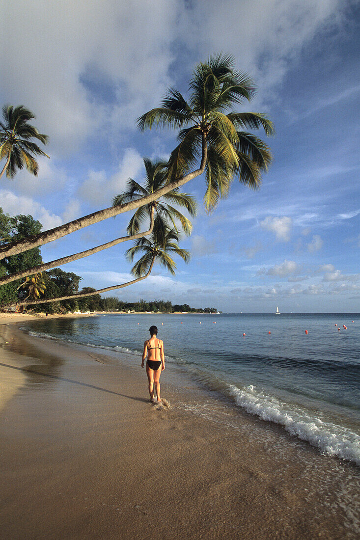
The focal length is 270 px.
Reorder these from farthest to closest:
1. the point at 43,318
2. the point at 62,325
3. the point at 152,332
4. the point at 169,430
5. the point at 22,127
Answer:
the point at 43,318 → the point at 62,325 → the point at 22,127 → the point at 152,332 → the point at 169,430

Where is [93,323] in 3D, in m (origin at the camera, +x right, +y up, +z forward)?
(-16.05, -9.93, 50.12)

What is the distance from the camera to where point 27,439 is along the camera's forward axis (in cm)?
383

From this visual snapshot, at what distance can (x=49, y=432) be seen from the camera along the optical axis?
162 inches

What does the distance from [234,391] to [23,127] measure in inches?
620

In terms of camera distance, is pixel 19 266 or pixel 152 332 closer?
pixel 152 332

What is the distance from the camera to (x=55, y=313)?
61625 mm

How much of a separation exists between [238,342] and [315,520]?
20.0 meters

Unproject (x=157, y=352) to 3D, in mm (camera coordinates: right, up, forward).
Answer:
(-465, -1731, 5715)

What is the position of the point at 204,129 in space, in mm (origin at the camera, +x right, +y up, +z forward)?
(780, 4454, 8625)

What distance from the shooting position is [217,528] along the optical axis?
237 centimetres

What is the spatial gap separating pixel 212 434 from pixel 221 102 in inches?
365

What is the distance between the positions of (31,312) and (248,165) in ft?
184

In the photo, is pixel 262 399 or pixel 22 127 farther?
pixel 22 127

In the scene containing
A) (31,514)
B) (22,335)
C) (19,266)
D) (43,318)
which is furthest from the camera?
(43,318)

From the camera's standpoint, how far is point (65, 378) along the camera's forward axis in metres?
8.16

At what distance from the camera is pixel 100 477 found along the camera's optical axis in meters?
3.02

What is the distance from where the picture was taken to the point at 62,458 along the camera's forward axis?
3379 mm

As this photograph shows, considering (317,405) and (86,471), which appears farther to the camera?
(317,405)

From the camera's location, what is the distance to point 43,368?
9500mm

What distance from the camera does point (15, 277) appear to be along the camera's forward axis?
5.33 metres

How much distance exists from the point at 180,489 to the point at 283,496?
112 cm

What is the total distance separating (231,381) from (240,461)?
5.89 metres
